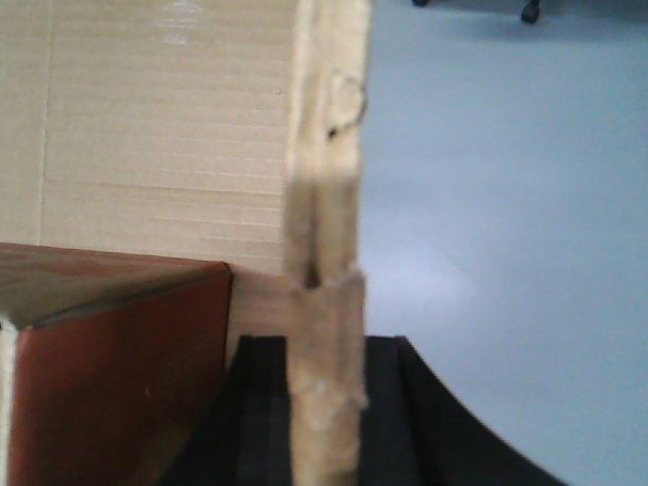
depth of the spot at pixel (110, 52): 263mm
the spot at pixel (52, 288) vs the spot at pixel (98, 36) nearer: the spot at pixel (52, 288)
the spot at pixel (356, 83) to the spot at pixel (52, 288) straight line: 110mm
the spot at pixel (346, 428) distance to camera: 71mm
the spot at pixel (4, 50) distance from viewpoint: 269mm
camera-to-spot at pixel (356, 83) distance: 73mm
the spot at pixel (228, 450) distance from viewpoint: 78mm
true distance the spot at pixel (110, 52) to the spot at pixel (346, 428): 251mm
